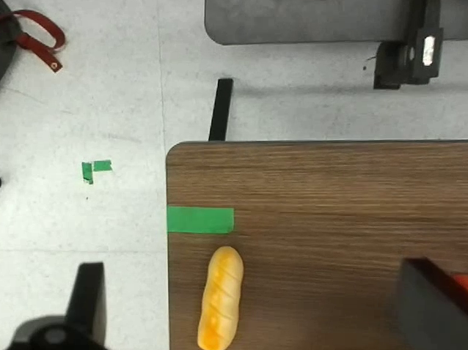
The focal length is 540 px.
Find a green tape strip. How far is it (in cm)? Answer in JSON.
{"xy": [204, 220], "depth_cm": 48.8}
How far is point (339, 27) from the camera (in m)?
0.425
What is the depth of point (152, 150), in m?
1.212
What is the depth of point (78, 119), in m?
1.235
